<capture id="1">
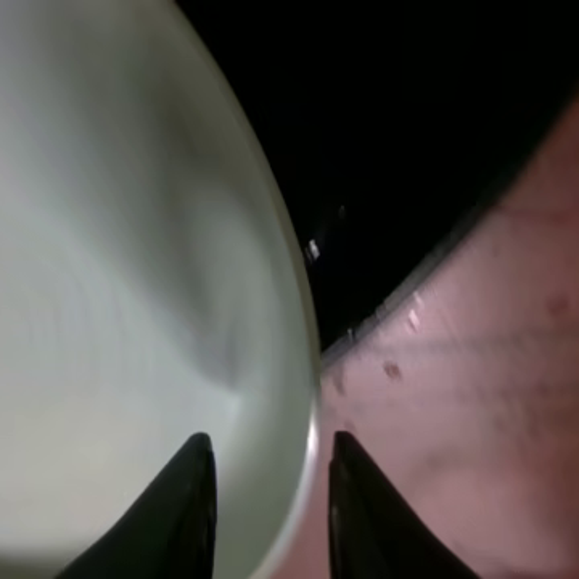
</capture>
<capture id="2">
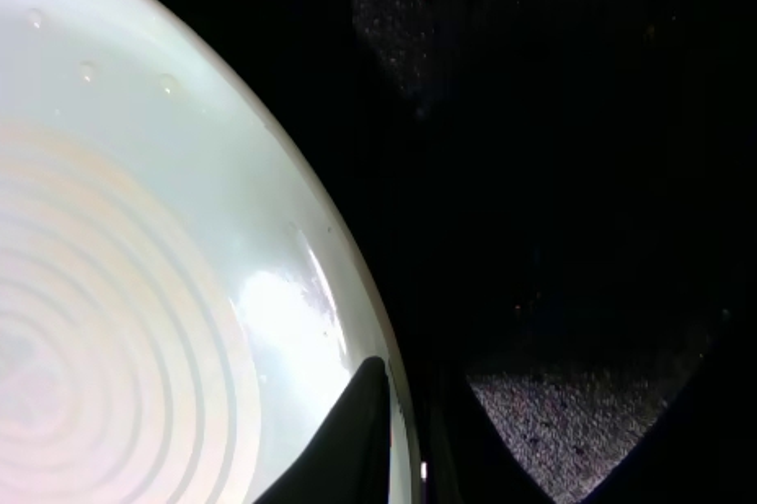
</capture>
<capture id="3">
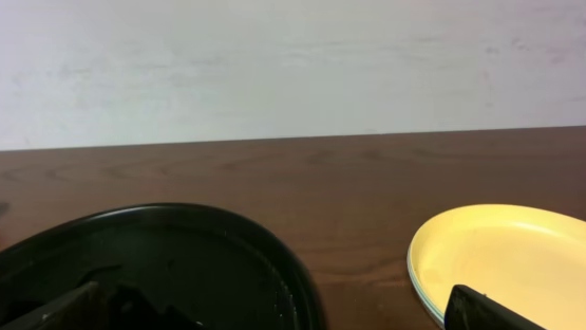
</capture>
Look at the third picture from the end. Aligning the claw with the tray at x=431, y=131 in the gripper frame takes 3.0 cm right and 5.8 cm up.
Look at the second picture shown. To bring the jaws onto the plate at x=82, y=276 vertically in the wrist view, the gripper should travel 1.2 cm up.
